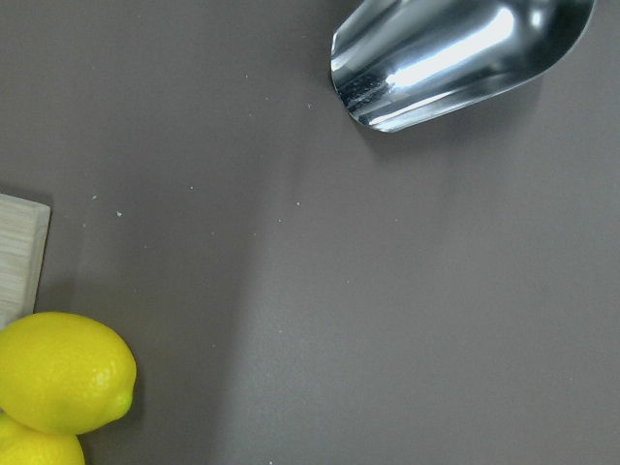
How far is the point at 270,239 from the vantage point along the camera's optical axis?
29.6 cm

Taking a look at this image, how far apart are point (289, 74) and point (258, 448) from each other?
0.828 ft

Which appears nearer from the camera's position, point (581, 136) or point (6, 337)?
point (6, 337)

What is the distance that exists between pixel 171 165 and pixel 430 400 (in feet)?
0.767

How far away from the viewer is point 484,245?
0.293 m

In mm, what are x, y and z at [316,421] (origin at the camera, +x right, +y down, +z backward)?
(3, 131, -307)

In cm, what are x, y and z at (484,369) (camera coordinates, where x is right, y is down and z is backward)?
(11.7, 9.3, -30.1)

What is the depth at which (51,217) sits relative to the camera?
11.74 inches

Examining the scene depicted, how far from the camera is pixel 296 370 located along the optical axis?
30.4cm

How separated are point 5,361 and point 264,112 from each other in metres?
0.209

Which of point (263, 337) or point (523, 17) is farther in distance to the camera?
point (263, 337)

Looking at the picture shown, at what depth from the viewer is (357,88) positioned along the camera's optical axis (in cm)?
27.7

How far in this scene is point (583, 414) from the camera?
302 mm

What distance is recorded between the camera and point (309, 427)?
0.307 m

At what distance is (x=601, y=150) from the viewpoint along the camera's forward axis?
0.286 meters

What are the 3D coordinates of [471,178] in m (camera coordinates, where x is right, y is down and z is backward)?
(0.103, -0.034, -0.289)

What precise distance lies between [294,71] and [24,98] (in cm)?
17.7

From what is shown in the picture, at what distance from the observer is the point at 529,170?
288 millimetres

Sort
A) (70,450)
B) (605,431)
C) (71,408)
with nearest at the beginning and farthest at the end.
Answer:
(71,408)
(70,450)
(605,431)

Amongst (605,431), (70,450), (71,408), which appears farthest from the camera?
(605,431)

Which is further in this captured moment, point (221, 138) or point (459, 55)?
point (221, 138)

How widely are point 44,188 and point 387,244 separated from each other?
0.231 m

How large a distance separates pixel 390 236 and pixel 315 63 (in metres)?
0.121
